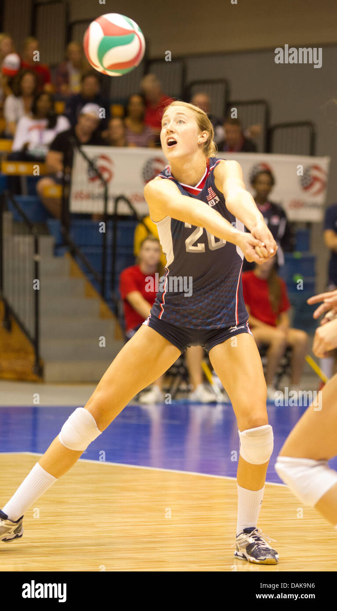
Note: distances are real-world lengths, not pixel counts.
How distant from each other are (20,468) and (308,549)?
98.6 inches

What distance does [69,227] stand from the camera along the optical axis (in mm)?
12094

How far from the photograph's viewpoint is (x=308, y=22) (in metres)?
15.0

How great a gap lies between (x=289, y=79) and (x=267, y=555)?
12.8m

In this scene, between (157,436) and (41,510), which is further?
(157,436)

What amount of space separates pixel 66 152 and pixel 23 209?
3.35 feet

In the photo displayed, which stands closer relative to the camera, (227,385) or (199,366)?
(227,385)

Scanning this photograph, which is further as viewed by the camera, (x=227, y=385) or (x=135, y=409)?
(x=135, y=409)

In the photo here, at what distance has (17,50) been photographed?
57.4 ft

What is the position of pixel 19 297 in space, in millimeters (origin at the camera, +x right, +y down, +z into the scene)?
(-1955, -101, 12117)

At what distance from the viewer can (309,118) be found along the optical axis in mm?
15250

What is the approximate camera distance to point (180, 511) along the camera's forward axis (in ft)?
15.7

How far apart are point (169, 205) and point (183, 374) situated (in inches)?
274

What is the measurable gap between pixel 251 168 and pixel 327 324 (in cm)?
993

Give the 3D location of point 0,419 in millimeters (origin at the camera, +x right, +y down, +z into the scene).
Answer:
(-1505, 1020, 8281)

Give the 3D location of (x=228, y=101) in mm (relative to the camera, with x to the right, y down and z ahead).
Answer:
(966, -3298, 14961)

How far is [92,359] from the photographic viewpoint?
11.7 meters

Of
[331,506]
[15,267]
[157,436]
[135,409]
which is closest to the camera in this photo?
[331,506]

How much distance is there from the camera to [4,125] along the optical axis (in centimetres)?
1407

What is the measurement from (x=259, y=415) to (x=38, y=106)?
992cm

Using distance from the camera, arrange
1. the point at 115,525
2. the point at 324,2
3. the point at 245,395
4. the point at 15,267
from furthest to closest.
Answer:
1. the point at 324,2
2. the point at 15,267
3. the point at 115,525
4. the point at 245,395

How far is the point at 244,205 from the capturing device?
3412 millimetres

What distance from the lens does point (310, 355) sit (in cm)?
1356
